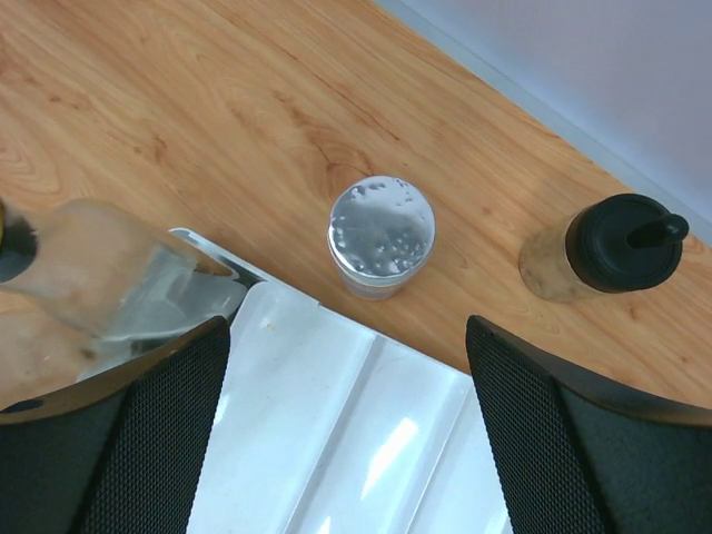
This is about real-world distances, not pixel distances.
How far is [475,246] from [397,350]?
0.371 ft

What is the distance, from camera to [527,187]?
382 mm

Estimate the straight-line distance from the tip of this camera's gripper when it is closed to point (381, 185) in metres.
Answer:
0.104

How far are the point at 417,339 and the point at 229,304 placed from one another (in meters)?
0.157

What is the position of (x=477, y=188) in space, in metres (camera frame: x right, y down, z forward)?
(0.112, -0.068, 0.382)

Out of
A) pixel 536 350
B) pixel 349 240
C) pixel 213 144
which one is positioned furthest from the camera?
pixel 213 144

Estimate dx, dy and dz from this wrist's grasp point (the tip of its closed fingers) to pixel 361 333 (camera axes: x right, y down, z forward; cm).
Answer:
(0.9, 3.7, 21.3)

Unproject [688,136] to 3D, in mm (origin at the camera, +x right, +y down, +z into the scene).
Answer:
(264, -101, 333)

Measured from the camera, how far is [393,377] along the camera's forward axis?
35.6cm

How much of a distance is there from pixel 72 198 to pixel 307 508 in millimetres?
338

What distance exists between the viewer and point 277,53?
1.323 feet

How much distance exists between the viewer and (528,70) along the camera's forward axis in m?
0.388

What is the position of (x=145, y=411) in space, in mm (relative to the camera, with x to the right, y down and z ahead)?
(-42, 30, 87)

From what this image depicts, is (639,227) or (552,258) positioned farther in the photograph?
(552,258)

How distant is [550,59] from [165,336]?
366 millimetres

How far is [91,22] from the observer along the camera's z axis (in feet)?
1.347

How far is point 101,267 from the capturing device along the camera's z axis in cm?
17.1

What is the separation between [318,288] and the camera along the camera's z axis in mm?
372

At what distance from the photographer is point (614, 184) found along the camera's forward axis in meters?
0.380

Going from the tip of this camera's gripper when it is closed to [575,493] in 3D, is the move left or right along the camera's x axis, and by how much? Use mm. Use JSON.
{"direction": "right", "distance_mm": 42}

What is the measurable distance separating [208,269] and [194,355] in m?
0.151

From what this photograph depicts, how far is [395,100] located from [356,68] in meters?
0.048

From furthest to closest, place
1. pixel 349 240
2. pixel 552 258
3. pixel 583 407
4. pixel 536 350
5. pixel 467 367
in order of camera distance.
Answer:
pixel 467 367 → pixel 552 258 → pixel 349 240 → pixel 536 350 → pixel 583 407

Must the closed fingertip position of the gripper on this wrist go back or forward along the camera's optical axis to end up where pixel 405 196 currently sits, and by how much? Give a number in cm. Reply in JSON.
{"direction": "forward", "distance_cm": 7.9}

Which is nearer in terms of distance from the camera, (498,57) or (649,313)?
(649,313)

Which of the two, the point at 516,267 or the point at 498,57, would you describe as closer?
the point at 516,267

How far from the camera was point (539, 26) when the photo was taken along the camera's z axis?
13.44 inches
